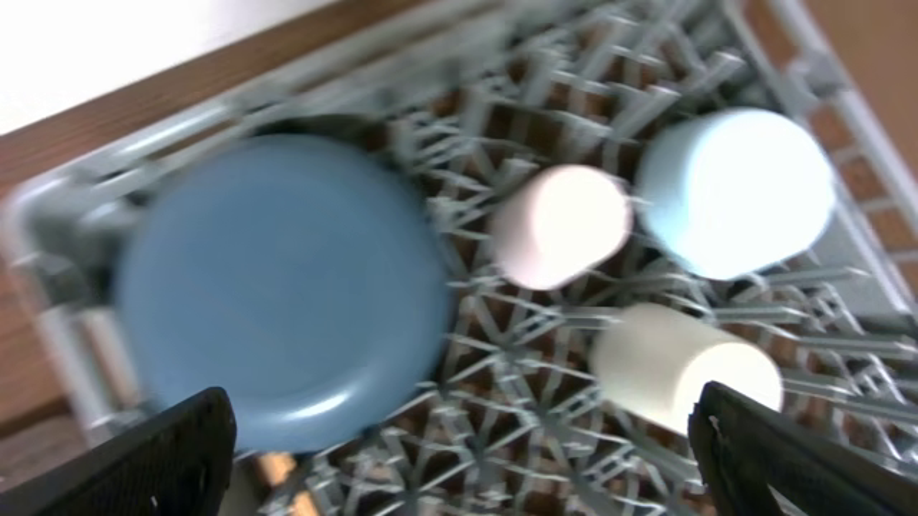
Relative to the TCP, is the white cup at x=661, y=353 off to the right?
Yes.

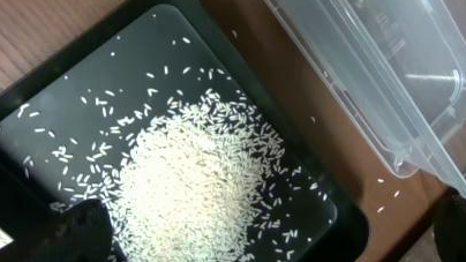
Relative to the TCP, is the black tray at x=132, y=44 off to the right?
No.

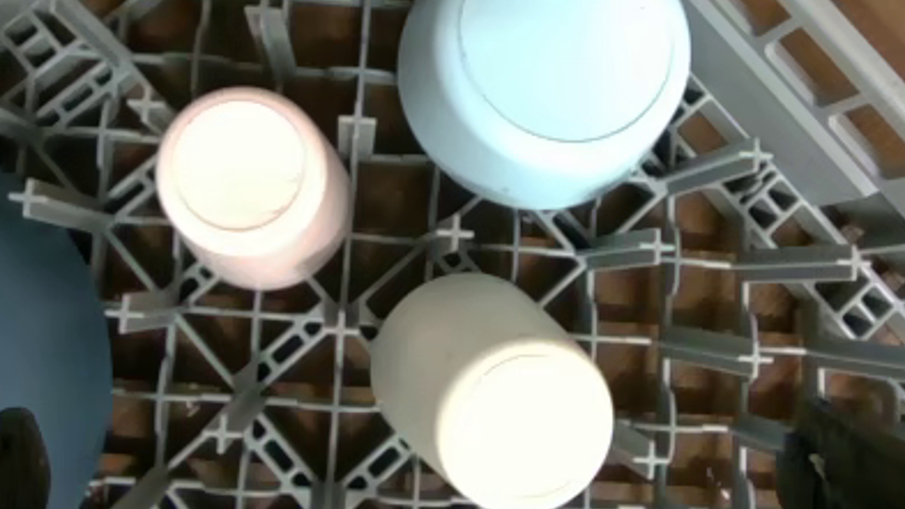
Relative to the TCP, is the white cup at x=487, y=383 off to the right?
Yes.

